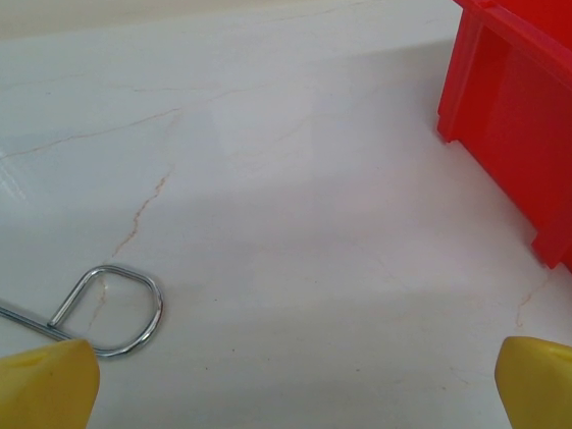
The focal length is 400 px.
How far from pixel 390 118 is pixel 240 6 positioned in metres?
0.222

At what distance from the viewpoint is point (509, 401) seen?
0.293ft

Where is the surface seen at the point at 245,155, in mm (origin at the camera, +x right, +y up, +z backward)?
(-25, 36, -242)

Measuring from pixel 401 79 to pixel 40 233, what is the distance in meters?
0.249

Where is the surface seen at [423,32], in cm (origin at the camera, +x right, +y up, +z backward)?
(11.5, 15.2, -32.9)

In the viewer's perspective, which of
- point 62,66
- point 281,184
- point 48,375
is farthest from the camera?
point 62,66

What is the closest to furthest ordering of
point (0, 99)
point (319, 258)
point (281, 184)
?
point (319, 258), point (281, 184), point (0, 99)

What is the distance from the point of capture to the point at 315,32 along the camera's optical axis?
13.43 inches

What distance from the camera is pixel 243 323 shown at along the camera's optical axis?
0.172m

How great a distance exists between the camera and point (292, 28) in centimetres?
34.8

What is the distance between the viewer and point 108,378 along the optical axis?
16.0 cm

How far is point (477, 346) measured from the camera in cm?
15.8

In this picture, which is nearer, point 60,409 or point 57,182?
point 60,409

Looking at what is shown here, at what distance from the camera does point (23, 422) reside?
0.236 ft

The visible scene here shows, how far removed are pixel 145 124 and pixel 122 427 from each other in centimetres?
18.8

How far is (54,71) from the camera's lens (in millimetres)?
326

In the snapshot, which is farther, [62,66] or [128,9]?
[128,9]

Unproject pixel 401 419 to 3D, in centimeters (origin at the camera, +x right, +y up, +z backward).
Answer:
(4.1, -7.4, -14.4)

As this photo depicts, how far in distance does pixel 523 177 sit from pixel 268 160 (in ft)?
0.439

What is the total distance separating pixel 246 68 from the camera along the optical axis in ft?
1.011

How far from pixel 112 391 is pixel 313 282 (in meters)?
0.093

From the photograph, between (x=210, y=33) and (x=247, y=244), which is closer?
(x=247, y=244)

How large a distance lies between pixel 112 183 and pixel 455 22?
303mm
